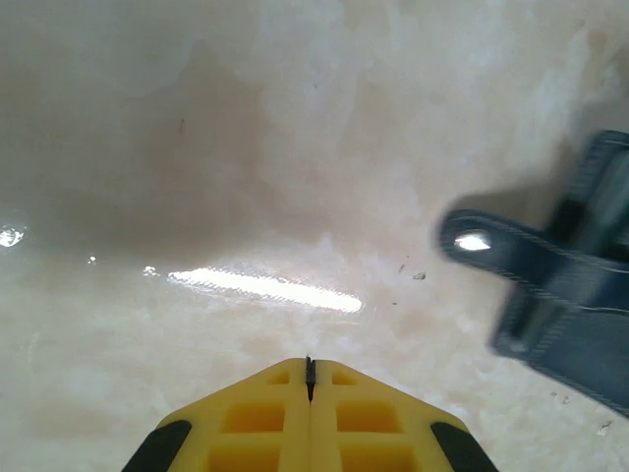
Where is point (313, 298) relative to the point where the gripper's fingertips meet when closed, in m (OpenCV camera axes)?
(0.001, -0.014, 0.042)

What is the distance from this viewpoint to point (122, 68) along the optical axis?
0.302 feet

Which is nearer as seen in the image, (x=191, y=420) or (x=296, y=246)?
(x=191, y=420)

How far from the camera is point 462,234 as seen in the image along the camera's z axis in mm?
140

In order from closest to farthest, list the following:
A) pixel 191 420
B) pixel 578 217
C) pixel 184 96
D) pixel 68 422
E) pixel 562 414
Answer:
pixel 191 420 < pixel 184 96 < pixel 68 422 < pixel 578 217 < pixel 562 414

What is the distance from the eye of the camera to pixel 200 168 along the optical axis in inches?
4.21

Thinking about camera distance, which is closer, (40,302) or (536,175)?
(40,302)

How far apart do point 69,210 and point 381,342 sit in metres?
0.118

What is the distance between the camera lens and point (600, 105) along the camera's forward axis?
14.5 cm

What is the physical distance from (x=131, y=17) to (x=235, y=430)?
0.305ft

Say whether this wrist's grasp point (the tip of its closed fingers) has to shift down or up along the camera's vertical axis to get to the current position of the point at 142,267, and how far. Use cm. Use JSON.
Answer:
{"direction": "up", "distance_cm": 2.6}

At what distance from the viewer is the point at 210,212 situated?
11.3cm

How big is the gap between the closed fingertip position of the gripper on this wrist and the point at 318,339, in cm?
5.1

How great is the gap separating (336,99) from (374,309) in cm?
7.8

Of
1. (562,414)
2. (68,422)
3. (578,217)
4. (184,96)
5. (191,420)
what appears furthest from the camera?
(562,414)

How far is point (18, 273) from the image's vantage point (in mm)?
102

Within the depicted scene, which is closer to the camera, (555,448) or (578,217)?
(578,217)

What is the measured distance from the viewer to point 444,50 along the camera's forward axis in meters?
0.117

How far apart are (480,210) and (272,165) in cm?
8.0

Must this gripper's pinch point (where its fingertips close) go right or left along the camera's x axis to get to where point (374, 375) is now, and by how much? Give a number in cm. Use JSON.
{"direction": "right", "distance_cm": 2.7}

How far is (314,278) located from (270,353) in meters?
0.032

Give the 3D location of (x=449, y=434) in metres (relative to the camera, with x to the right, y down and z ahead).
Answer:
(0.022, 0.031, 0.060)

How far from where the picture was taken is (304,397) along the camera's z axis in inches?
2.82

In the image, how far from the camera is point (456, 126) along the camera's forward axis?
12.8 cm

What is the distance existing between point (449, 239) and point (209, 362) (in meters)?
0.097

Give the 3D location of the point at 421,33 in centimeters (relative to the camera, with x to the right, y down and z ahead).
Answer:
(3.3, -6.0, 11.2)

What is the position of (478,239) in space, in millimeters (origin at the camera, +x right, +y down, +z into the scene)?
(61, 0, 139)
